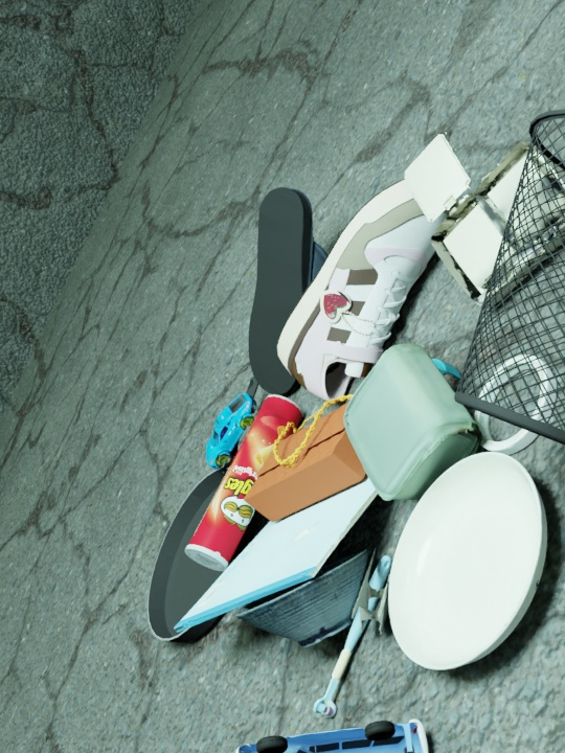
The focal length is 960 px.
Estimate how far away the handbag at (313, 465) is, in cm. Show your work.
Edge pixels: (245, 499), (352, 445)
Physical span across the view ≈ 13.2 cm
Apparent span = √((352 - 245)² + (499 - 445)²) = 120 px
Depth = focal length · physical span / apparent span = 960 · 13.2 / 120 = 105.6 cm
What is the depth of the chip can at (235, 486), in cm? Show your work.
Edge pixels: (289, 399), (202, 566)
Physical span across the view ≈ 22.2 cm
Apparent span = √((289 - 202)² + (566 - 399)²) = 188 px
Depth = focal length · physical span / apparent span = 960 · 22.2 / 188 = 113.4 cm
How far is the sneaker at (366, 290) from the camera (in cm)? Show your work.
Edge pixels: (418, 201), (299, 384)
Physical span across the view ≈ 24.5 cm
Apparent span = √((418 - 299)² + (384 - 201)²) = 218 px
Depth = focal length · physical span / apparent span = 960 · 24.5 / 218 = 107.9 cm
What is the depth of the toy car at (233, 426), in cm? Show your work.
Edge pixels: (248, 394), (209, 466)
Physical span across the view ≈ 10.6 cm
Apparent span = √((248 - 209)² + (466 - 394)²) = 82 px
Depth = focal length · physical span / apparent span = 960 · 10.6 / 82 = 124.1 cm
